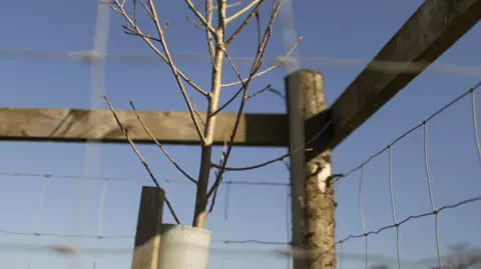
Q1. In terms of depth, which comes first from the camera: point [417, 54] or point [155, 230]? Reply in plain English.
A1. Point [155, 230] is the nearer one.

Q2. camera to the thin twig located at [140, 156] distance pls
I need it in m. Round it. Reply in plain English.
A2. I'd say 1.5 m.

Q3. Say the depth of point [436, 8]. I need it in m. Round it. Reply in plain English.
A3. 1.5 m, roughly.

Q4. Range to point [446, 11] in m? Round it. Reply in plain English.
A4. Somewhere near 1.5 m.

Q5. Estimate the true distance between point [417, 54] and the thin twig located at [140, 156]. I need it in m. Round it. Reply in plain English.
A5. Somewhere around 0.6 m.

